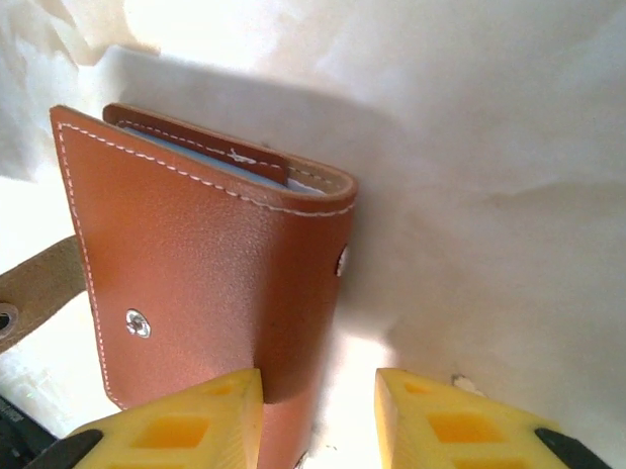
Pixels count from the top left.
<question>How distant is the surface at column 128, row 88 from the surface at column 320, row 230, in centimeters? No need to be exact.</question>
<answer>7</answer>
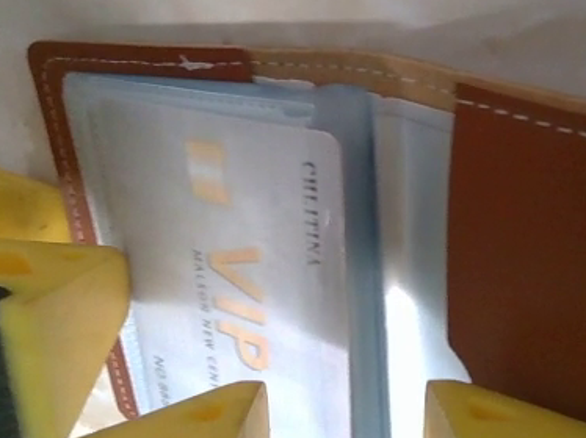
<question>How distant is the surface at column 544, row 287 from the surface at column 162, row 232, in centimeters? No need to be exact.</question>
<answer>7</answer>
